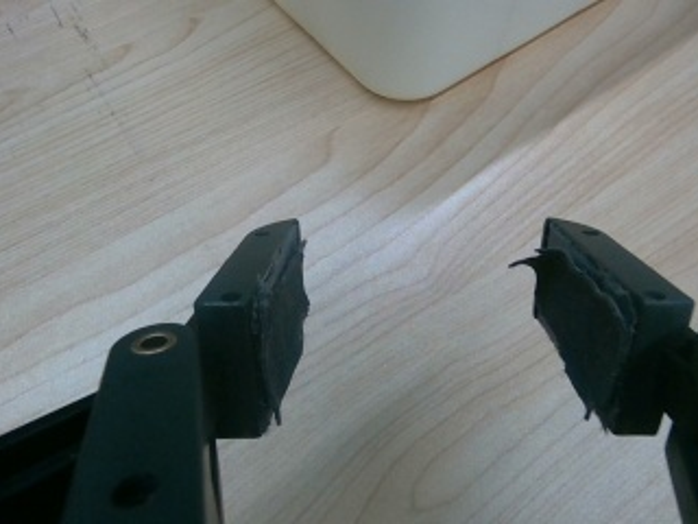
| point 350,234 minus point 651,380 depth | 10 cm. |
| point 675,204 distance from viewpoint | 17 cm. |
| depth of the box at 417,42 | 17 cm. |
| point 467,501 z distance from camera | 13 cm. |
| distance from camera to point 210,236 | 18 cm. |
| point 393,287-to-point 27,138 depth gap | 4 cm. |
| line length point 350,234 to the box at 417,42 | 8 cm. |
